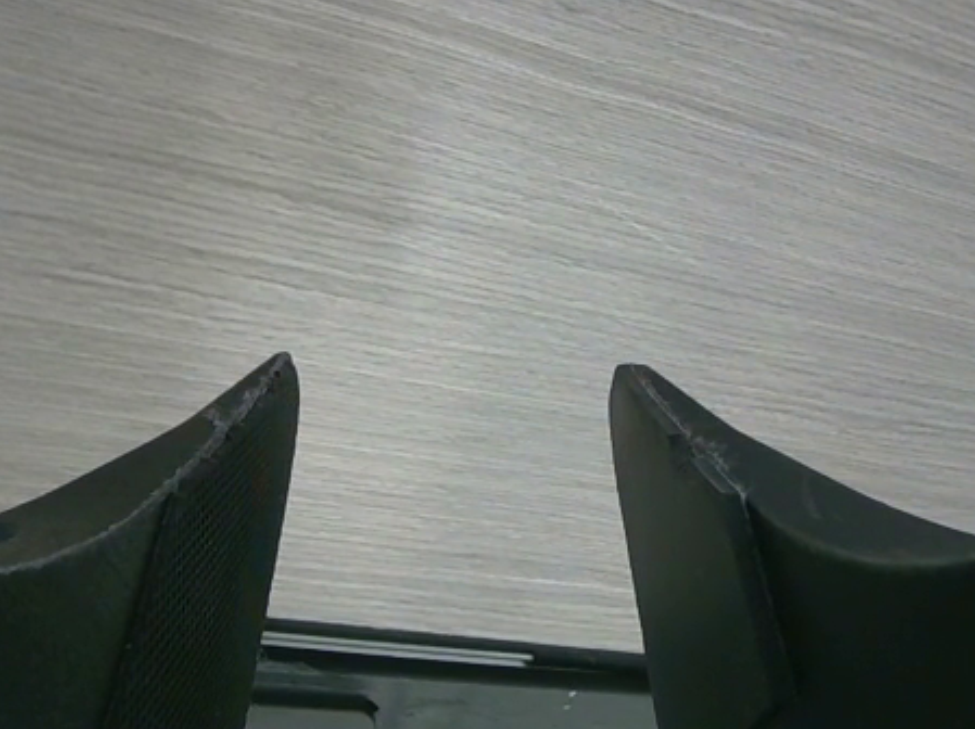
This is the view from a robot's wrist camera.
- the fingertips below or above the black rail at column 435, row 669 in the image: above
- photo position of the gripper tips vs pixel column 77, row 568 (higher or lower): higher
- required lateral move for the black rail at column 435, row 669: left
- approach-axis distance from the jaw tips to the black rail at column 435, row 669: 1.5 cm
